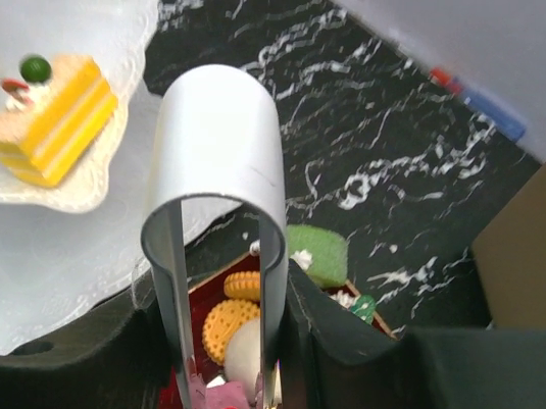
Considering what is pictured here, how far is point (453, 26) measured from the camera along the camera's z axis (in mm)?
484

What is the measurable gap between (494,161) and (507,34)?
0.126m

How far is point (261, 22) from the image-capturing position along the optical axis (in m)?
0.517

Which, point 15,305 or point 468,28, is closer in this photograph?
point 15,305

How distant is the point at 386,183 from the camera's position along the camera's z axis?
1.368ft

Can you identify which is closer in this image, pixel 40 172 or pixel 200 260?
pixel 40 172

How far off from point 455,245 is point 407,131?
0.129 meters

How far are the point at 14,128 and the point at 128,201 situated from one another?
176mm

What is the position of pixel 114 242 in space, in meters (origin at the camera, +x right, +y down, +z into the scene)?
(-0.128, 0.030, 0.349)

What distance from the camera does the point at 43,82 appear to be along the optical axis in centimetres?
21.2

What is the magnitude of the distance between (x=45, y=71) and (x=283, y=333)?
0.590 feet

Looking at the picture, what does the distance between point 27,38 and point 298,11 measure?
1.116 feet

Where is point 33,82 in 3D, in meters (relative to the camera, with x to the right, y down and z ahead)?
(-0.117, -0.060, 0.210)

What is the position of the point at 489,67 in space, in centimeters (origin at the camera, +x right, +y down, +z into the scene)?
(22.6, -14.3, 47.6)

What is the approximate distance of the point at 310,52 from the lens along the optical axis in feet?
1.637

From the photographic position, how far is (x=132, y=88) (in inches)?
9.86

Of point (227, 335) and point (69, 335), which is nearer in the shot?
point (69, 335)

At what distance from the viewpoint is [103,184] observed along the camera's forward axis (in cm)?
21.6

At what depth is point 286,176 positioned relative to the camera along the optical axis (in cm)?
40.8

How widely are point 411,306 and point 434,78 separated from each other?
10.74 inches

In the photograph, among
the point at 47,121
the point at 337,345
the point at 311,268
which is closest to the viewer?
the point at 337,345

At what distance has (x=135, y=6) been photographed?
0.972 ft

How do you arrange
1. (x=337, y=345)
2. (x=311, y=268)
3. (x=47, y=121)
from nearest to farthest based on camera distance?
(x=337, y=345)
(x=47, y=121)
(x=311, y=268)
